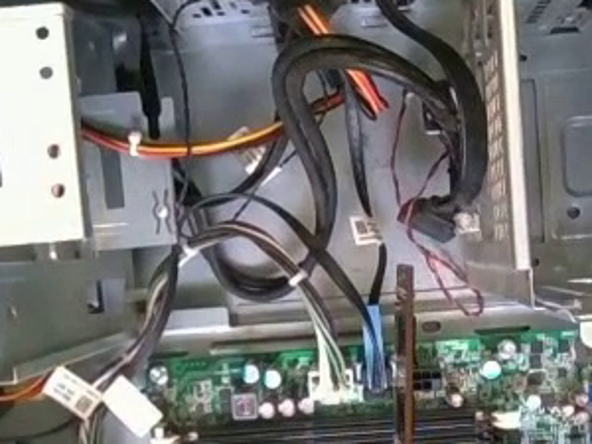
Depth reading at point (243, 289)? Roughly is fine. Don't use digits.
thirty-six centimetres
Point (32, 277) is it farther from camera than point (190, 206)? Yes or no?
no
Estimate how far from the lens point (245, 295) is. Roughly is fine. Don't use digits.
thirty-six centimetres
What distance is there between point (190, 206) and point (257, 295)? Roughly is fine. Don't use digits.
six centimetres
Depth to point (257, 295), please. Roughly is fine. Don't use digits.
thirty-five centimetres
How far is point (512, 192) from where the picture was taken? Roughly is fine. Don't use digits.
twenty-one centimetres
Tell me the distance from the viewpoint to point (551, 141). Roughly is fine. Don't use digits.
thirty-six centimetres
